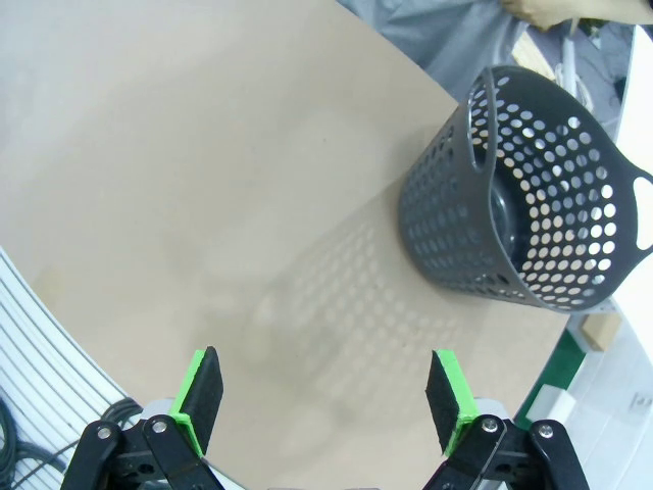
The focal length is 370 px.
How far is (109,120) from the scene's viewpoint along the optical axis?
39.3 centimetres

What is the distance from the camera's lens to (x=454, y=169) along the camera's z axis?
0.295 m

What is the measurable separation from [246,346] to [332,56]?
0.400 m

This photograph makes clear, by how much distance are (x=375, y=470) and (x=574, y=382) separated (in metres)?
1.482

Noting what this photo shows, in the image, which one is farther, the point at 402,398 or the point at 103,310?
the point at 402,398

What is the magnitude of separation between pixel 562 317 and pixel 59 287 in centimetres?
72.2

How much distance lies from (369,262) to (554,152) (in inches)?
10.47

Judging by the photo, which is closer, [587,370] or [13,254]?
[13,254]

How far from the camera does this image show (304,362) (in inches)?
16.38

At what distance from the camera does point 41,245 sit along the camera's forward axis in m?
0.356

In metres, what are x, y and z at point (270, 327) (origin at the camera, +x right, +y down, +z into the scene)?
(-0.064, 0.084, 0.412)

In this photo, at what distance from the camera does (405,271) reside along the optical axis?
45.8 centimetres

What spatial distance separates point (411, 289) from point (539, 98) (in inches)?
10.79

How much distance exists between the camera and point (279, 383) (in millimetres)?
406

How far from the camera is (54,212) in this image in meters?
0.365

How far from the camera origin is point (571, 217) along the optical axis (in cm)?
38.6

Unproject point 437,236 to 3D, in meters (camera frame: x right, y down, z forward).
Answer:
(0.110, -0.017, 0.359)

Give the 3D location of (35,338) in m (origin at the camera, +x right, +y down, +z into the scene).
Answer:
(-0.457, 0.133, 0.441)

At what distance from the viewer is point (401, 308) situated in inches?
17.77

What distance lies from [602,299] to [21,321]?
769 mm
